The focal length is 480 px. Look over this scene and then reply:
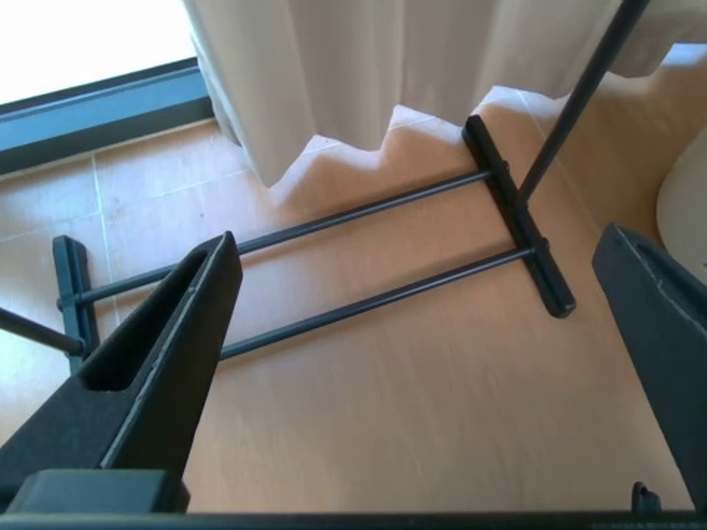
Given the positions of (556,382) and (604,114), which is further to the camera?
(604,114)

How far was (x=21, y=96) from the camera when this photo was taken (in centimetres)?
90.0

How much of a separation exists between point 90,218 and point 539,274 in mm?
794

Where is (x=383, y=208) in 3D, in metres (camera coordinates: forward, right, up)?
(0.868, 0.055, 0.102)

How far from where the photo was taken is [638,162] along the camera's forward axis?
90.4 centimetres

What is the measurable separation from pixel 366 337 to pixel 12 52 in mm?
756

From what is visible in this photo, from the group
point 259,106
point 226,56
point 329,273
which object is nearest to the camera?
point 226,56

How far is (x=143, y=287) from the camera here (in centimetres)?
83.3

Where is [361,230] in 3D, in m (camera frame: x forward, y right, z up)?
(0.864, 0.015, 0.062)

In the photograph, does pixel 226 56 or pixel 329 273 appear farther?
pixel 329 273

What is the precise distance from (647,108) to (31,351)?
1.231m

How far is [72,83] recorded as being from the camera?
90.5cm

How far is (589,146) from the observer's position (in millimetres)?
922

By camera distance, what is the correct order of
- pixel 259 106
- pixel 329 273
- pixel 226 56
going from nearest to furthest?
pixel 226 56 → pixel 259 106 → pixel 329 273

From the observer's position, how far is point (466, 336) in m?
0.783

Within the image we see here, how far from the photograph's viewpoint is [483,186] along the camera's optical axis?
0.891 m

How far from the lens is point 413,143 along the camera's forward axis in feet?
3.068

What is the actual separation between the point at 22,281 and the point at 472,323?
758mm

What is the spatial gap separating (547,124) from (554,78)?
0.295 ft

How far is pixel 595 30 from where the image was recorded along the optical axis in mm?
790

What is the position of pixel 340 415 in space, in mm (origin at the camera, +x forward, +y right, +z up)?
(742, -19, -232)

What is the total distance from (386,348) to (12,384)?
59.1cm

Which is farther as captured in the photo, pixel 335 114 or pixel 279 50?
pixel 335 114
